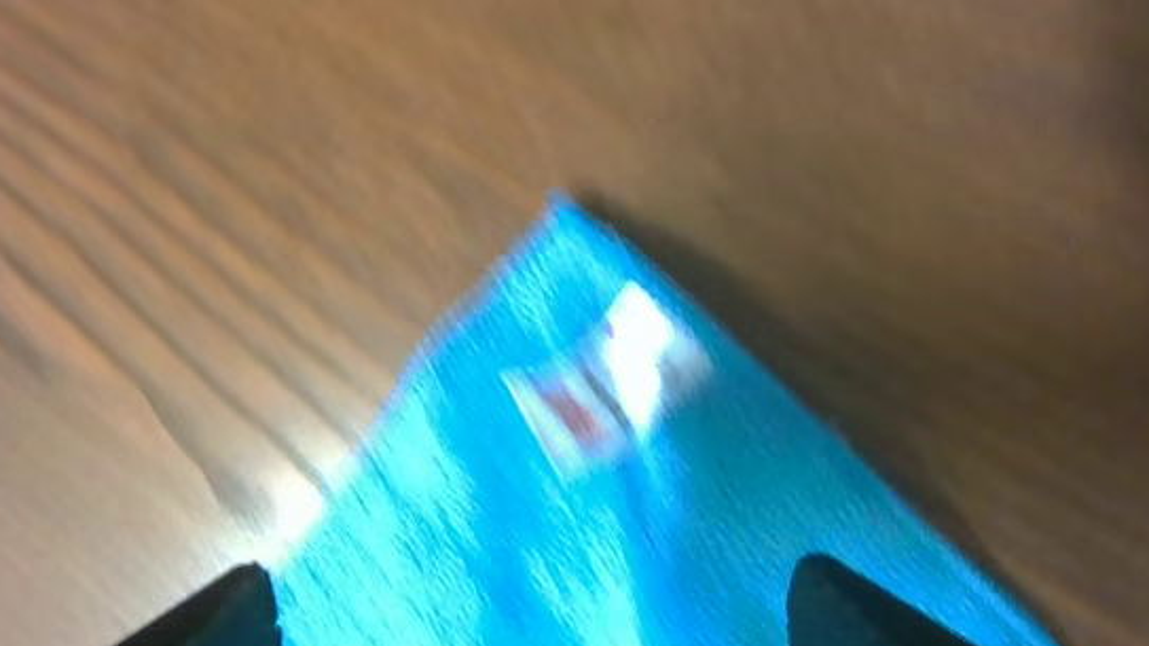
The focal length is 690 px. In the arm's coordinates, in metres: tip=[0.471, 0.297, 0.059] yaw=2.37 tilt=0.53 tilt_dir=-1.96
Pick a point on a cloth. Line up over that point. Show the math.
Cloth: at (532, 600)
Spot straight below the gripper: (577, 533)
Offset right in the image ≈ -0.011 m
Offset up in the image ≈ -0.016 m
Image right, in the arm's axes = (cos(yaw), sin(yaw)) = (cos(2.37), sin(2.37)) = (-0.717, 0.697)
Image up, in the arm's axes = (-sin(yaw), cos(yaw)) = (-0.697, -0.717)
Move = offset right × image right + offset up × image up = -0.011 × (-0.717, 0.697) + (-0.016) × (-0.697, -0.717) = (0.019, 0.004) m
New position = tip + move = (0.471, 0.297) + (0.019, 0.004) = (0.490, 0.301) m
Distance to move = √(0.019² + 0.004²) = 0.019 m
Already lined up (within 0.02 m)? 0.019 < 0.02, so yes
